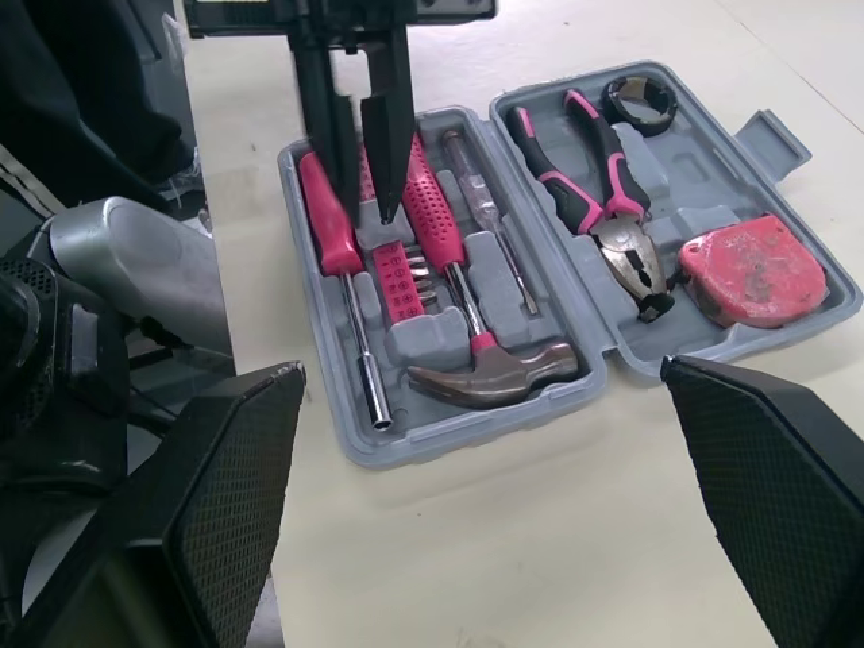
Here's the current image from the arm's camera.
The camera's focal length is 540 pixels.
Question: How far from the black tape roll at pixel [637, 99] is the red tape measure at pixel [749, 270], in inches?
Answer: 5.8 in

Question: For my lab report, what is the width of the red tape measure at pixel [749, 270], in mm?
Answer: 60 mm

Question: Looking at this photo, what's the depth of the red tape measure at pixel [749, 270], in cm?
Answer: 25.4 cm

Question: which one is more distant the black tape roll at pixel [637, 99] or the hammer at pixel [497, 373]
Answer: the black tape roll

